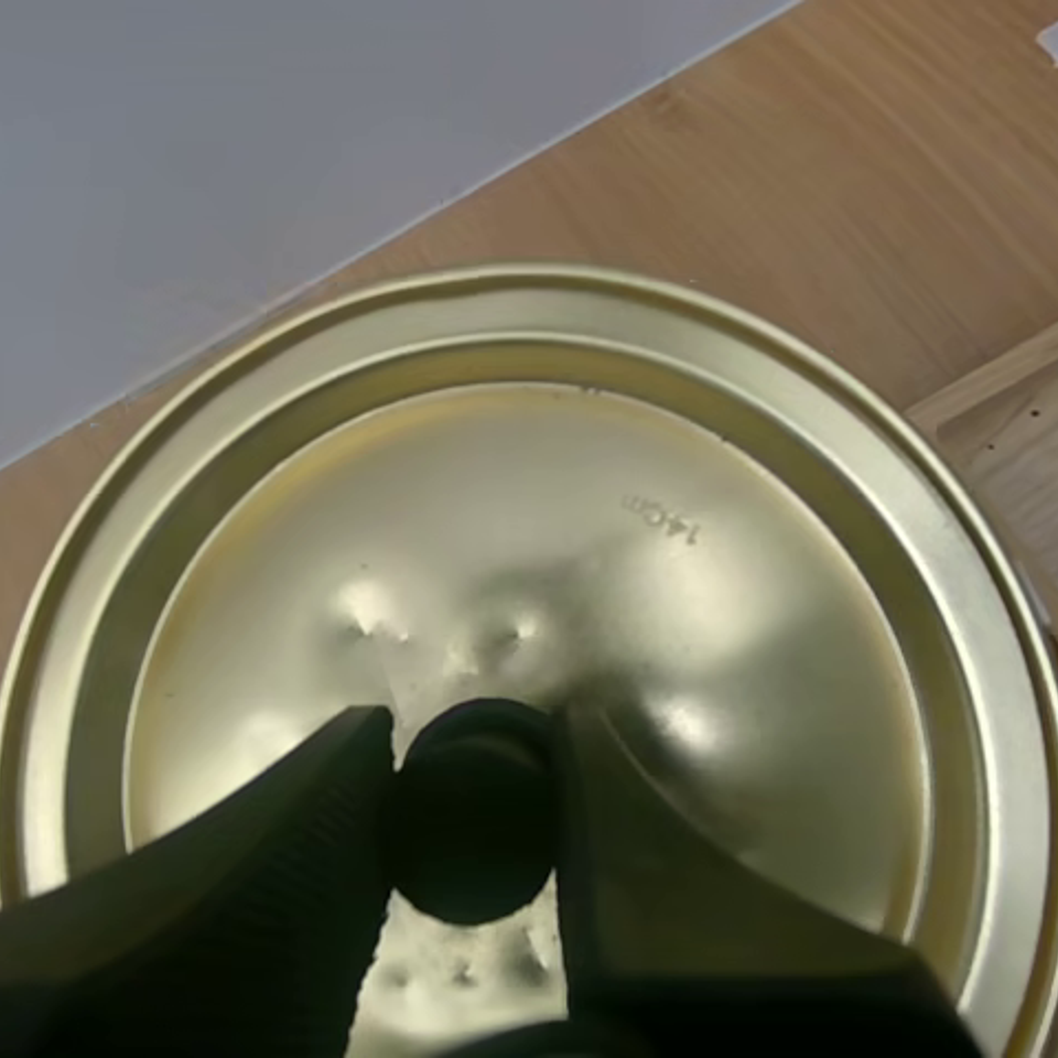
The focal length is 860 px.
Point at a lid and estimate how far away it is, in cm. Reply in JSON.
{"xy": [541, 486], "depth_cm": 14.6}
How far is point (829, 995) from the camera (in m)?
0.05
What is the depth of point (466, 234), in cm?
28.2
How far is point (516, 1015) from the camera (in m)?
0.13
